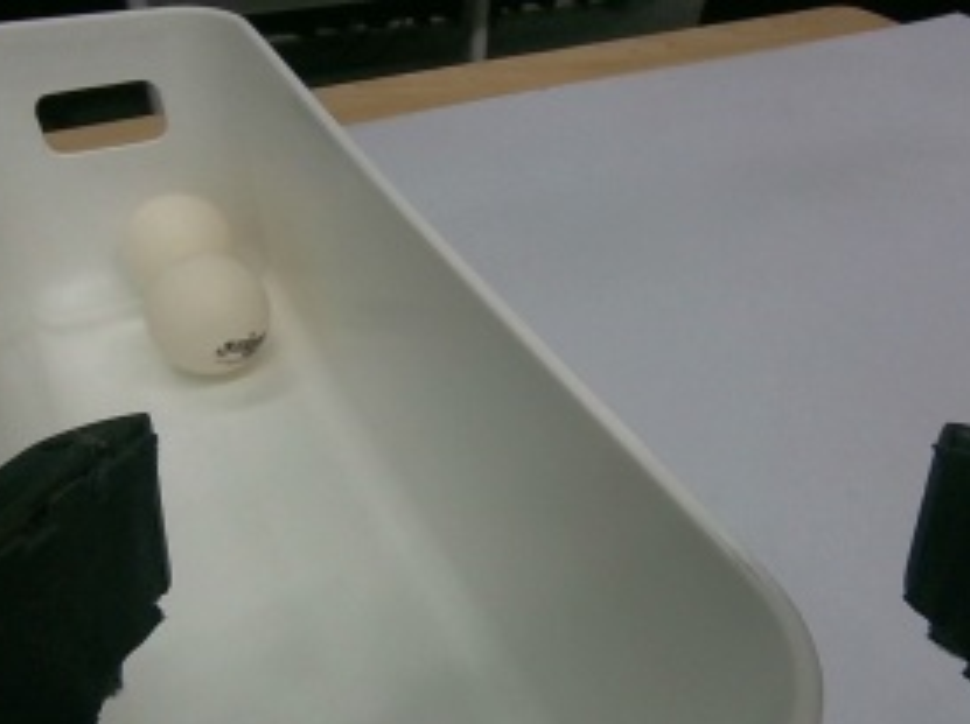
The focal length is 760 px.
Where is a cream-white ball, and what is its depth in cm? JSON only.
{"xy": [204, 295], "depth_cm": 25.1}
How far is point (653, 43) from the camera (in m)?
0.568
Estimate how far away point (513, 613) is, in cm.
18.2
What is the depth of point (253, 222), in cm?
29.2
